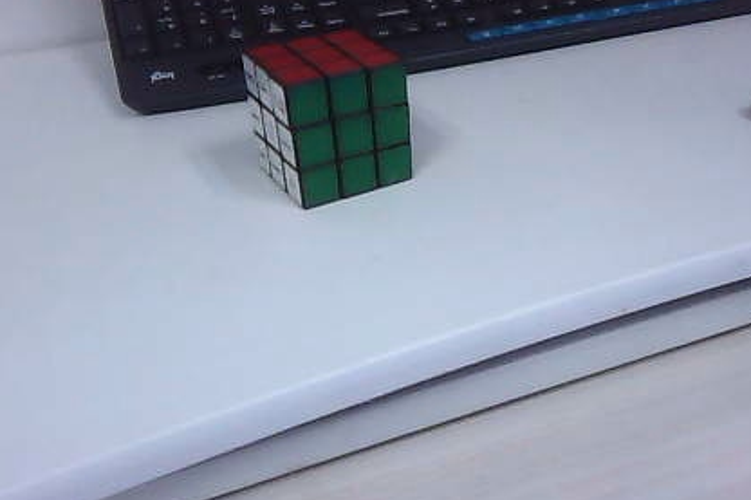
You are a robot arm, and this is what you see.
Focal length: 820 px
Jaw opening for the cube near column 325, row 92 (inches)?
Something like 2.9 in.

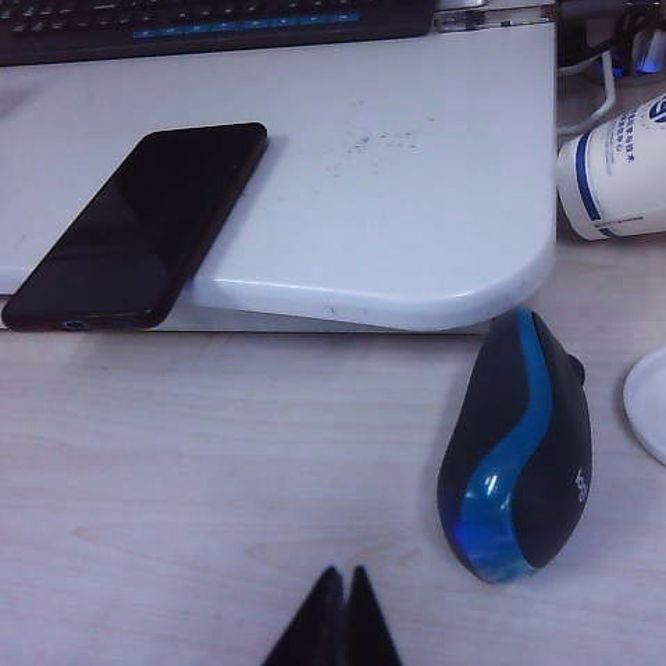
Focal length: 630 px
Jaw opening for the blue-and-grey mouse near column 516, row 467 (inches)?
Something like 1.8 in.

